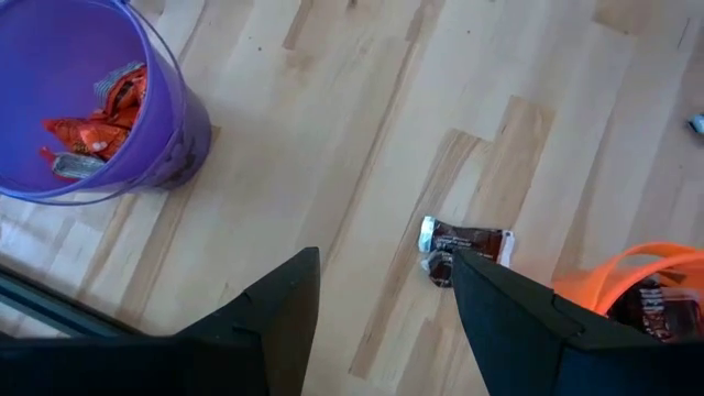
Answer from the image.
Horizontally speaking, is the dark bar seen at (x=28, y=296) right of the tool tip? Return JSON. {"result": false}
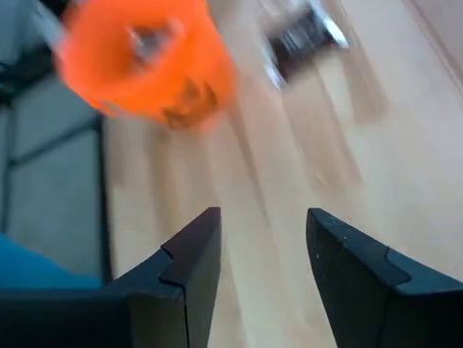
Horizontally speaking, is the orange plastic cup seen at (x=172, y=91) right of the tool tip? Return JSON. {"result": false}
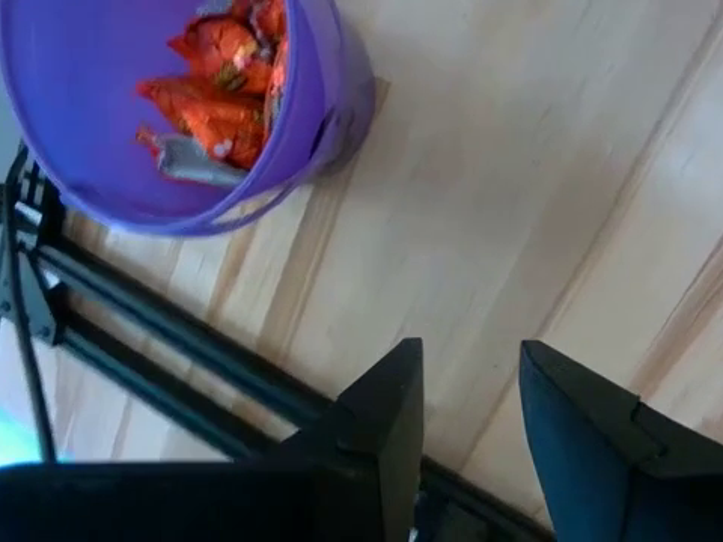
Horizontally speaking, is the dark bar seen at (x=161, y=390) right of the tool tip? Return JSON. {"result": false}
